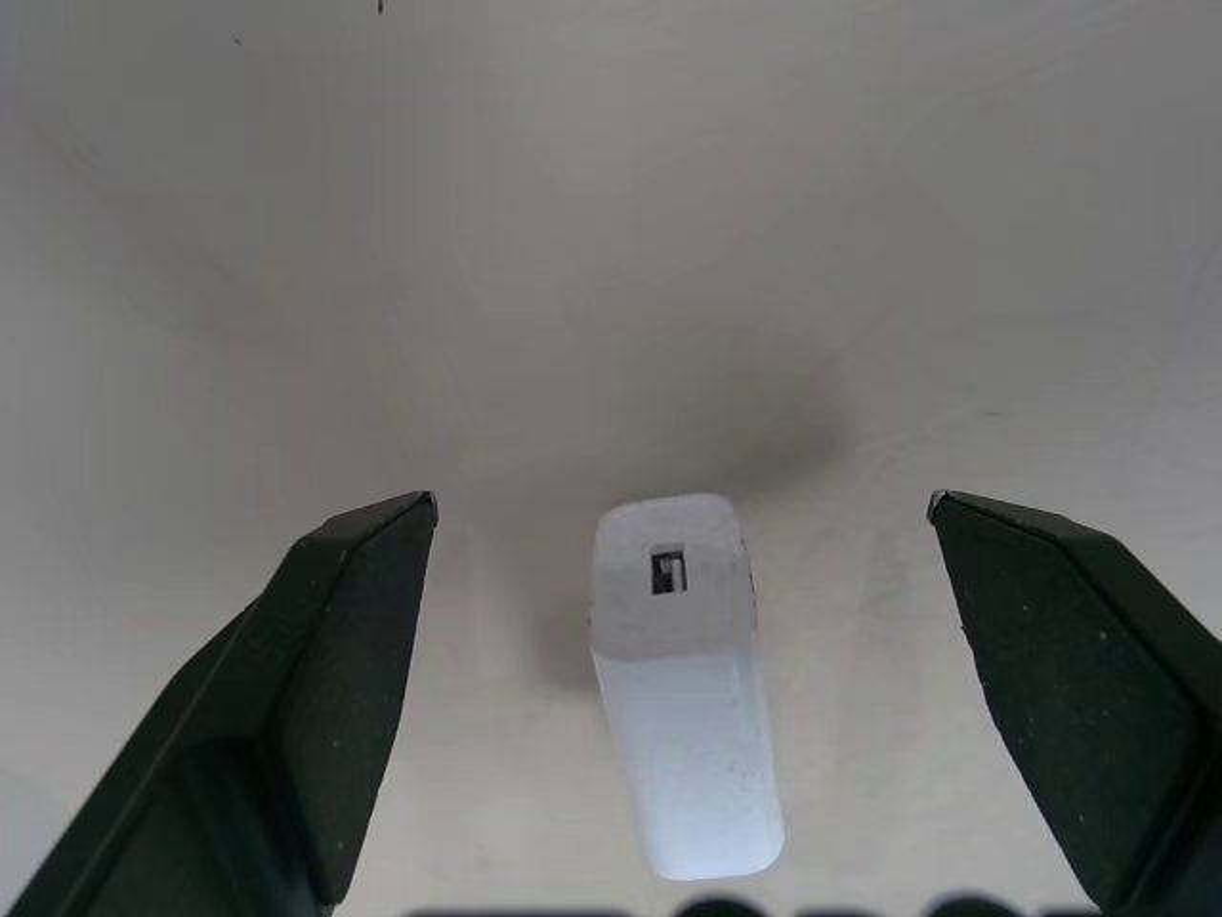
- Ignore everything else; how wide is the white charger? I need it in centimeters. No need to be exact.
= 2
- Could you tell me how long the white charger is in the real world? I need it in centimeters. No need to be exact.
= 6
